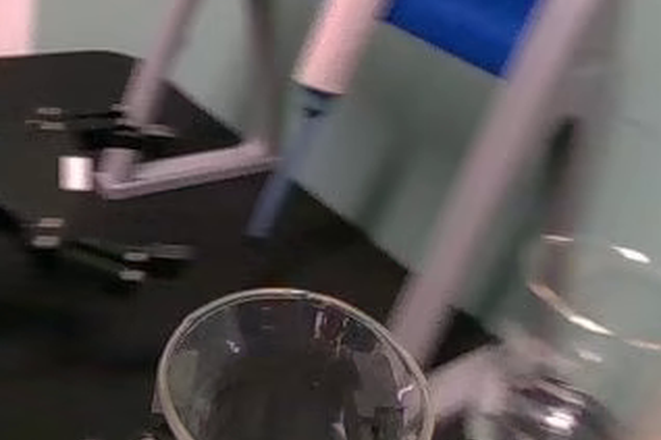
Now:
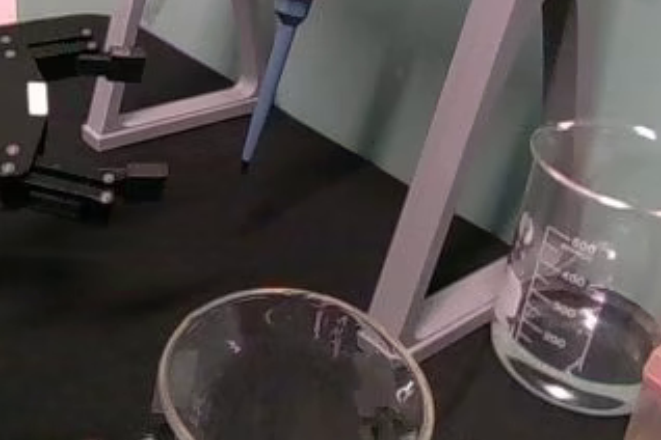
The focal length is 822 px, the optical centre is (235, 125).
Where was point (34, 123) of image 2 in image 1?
[72, 198]
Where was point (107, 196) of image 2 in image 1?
[132, 273]
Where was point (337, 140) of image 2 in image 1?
[336, 211]
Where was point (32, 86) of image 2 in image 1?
[73, 161]
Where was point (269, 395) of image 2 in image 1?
moved
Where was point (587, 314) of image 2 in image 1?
[563, 415]
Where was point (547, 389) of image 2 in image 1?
out of view
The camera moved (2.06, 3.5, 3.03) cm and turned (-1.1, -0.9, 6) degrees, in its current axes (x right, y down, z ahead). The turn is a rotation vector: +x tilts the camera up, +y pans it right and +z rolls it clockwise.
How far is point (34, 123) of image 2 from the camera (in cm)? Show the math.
In image 1: (72, 198)
Lens distortion: small
Without the rotation = (72, 198) rotated by (1.1, 0.9, -6) degrees = (93, 198)
Shift in y = 198 - 123 = 75 px
Pixels from centre = 198 - 125 = 73 px
Depth = (focal length · move down - pixels from centre · move ahead) / shift = (822 · 3.5 - 73 · 3.03) / 75 = (2877 - 221.19) / 75 = 2655.81 / 75 = 35.4 cm
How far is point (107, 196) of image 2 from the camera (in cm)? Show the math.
In image 1: (132, 273)
Lens distortion: small
Without the rotation = (132, 273) rotated by (1.1, 0.9, -6) degrees = (161, 266)
Shift in y = 266 - 196 = 70 px
Pixels from centre = 266 - 125 = 141 px
Depth = (focal length · move down - pixels from centre · move ahead) / shift = (822 · 3.5 - 141 · 3.03) / 70 = (2877 - 427.23) / 70 = 2449.77 / 70 = 35.0 cm
